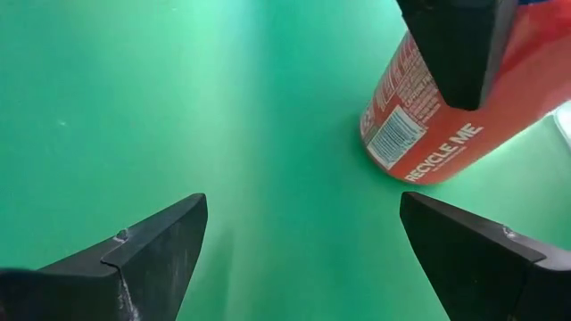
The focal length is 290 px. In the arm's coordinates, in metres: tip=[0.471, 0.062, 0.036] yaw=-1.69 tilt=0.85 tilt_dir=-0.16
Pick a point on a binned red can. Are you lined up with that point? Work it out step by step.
Binned red can: at (426, 137)
Going straight down, the gripper lands at: (300, 239)
Gap right in the image ≈ 0.051 m
Gap up in the image ≈ 0.033 m
Image right, in the arm's axes = (cos(yaw), sin(yaw)) = (cos(-1.69), sin(-1.69)) = (-0.119, -0.993)
Image up, in the arm's axes = (-sin(yaw), cos(yaw)) = (0.993, -0.119)
Move = gap right · image right + gap up · image up = 0.051 · (-0.119, -0.993) + 0.033 · (0.993, -0.119) = (0.027, -0.055) m
New position = tip + move = (0.471, 0.062) + (0.027, -0.055) = (0.498, 0.007) m
Length of the move = √(0.027² + (-0.055)²) = 0.061 m
Lined up (within 0.02 m)? 0.061 ≥ 0.02, so no
